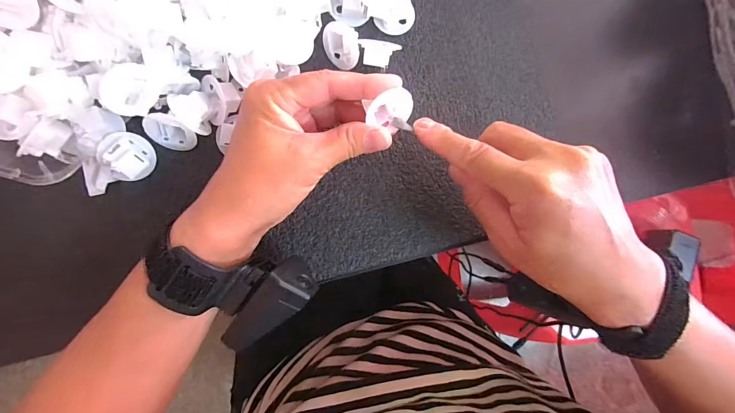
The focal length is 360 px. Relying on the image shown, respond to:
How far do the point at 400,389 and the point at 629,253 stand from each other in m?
0.209

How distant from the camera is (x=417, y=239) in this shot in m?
0.278

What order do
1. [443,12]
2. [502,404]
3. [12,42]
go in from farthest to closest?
[443,12]
[502,404]
[12,42]

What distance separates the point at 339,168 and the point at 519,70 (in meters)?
0.173

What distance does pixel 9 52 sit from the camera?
0.631 ft

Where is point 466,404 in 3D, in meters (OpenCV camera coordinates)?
(0.073, 0.146, 0.262)

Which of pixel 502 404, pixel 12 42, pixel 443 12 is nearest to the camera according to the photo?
pixel 12 42

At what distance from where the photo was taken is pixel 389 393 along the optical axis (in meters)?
0.306

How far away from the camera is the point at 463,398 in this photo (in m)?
0.271

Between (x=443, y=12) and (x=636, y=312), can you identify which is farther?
(x=443, y=12)

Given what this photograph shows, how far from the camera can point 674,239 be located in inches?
22.59

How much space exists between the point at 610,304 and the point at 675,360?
3.48 inches

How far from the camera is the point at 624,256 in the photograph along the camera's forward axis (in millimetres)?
196

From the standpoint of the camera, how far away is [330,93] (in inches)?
8.21

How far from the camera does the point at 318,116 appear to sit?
0.243 metres

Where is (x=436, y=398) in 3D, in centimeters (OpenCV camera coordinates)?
(5.4, 15.0, 27.8)

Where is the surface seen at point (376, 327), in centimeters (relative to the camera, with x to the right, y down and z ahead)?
(0.9, 12.7, 37.2)

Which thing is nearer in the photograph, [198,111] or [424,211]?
[198,111]

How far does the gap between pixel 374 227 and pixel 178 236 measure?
0.134 m

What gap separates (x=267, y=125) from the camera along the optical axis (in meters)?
0.205

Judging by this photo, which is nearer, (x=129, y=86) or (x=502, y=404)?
(x=129, y=86)

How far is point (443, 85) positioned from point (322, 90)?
123 millimetres

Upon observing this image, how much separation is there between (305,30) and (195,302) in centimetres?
19.0
